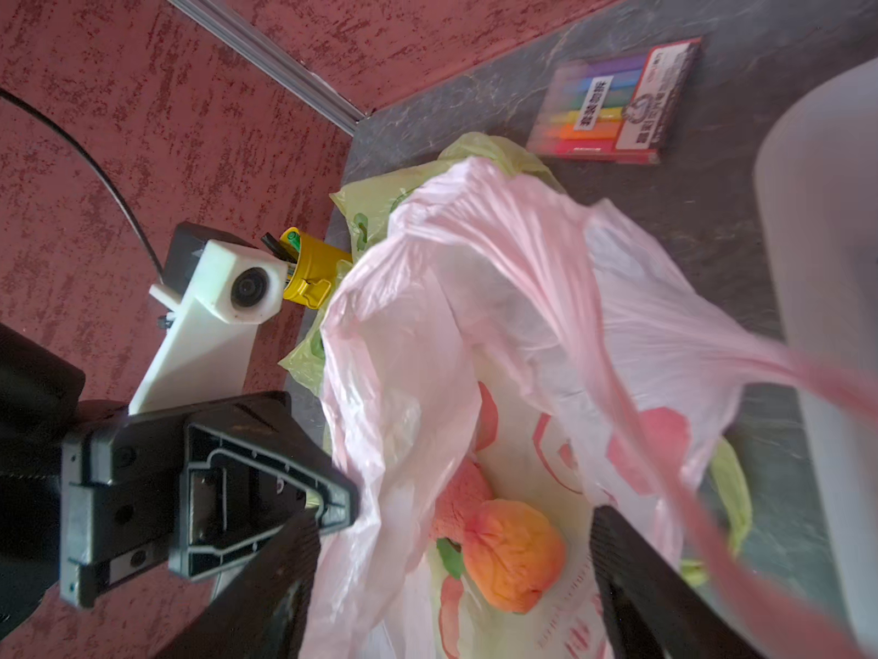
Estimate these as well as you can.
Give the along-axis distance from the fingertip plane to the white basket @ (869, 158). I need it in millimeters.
Roughly 110 mm ahead of the tips.

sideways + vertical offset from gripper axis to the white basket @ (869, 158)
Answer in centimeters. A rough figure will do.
The gripper should go 18 cm to the right and 8 cm up.

